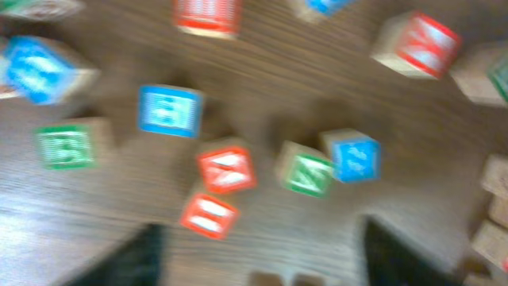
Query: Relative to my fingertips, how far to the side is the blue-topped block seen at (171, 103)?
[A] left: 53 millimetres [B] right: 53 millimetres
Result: [A]
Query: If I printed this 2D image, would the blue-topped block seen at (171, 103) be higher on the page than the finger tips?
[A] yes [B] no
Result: [A]
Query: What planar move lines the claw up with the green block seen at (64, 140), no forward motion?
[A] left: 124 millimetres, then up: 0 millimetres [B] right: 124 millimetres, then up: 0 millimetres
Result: [A]
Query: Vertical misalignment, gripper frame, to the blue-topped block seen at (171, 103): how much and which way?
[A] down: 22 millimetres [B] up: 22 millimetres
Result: [B]
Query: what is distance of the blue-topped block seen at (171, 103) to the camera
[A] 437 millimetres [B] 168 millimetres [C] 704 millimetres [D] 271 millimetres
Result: [B]
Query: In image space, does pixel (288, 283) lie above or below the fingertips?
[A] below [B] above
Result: [A]
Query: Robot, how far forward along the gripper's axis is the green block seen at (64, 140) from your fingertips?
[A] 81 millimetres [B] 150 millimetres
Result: [A]
